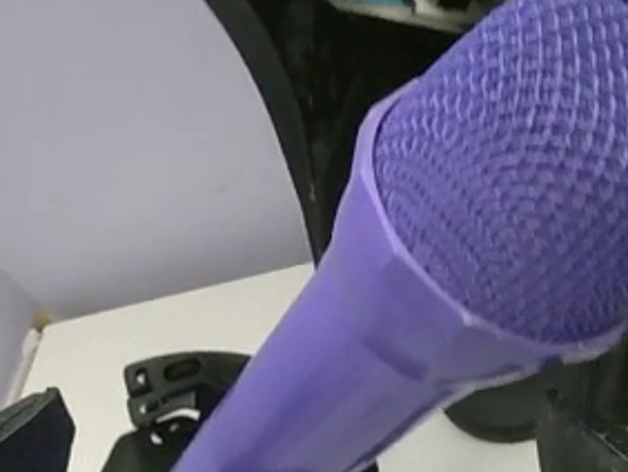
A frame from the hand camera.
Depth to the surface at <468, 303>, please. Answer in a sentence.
The surface at <468, 303> sits about 117 mm away.

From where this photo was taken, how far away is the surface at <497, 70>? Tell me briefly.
112 mm, roughly.

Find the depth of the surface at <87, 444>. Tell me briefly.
Estimated at 738 mm.

